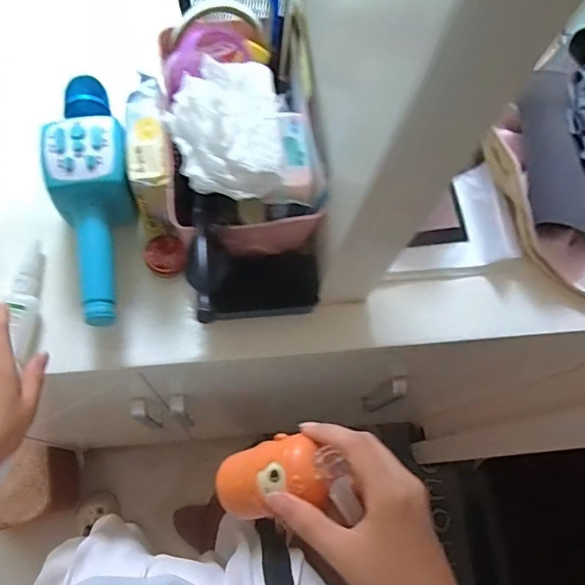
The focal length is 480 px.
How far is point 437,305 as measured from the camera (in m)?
0.51

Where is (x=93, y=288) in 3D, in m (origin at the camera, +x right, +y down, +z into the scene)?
(-0.177, -0.002, 0.413)

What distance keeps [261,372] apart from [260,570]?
833 millimetres

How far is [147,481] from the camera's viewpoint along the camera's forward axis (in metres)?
1.24

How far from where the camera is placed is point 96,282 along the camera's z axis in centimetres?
41.7

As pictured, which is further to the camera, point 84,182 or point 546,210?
point 546,210

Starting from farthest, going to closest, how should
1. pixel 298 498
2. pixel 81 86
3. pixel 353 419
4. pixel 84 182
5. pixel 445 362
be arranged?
pixel 353 419 > pixel 445 362 > pixel 81 86 > pixel 84 182 > pixel 298 498

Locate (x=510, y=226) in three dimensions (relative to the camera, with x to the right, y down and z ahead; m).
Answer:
(0.210, -0.058, 0.525)

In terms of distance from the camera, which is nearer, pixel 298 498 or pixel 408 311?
pixel 298 498

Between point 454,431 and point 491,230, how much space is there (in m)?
0.70

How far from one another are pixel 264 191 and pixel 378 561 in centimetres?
27.5

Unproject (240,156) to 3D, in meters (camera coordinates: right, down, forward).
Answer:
(-0.042, -0.099, 0.390)

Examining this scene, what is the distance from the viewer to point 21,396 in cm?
35.0

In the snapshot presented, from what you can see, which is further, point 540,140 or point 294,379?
point 294,379

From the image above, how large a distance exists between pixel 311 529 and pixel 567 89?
18.92 inches

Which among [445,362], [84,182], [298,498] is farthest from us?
[445,362]

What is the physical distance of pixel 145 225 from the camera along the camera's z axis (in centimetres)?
49.2

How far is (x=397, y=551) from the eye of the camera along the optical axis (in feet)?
0.85

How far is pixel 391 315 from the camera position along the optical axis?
0.49m

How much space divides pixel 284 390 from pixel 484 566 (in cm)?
75.7

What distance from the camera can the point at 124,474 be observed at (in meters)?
1.23

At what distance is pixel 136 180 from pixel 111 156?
0.04m

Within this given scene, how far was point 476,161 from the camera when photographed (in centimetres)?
54.5
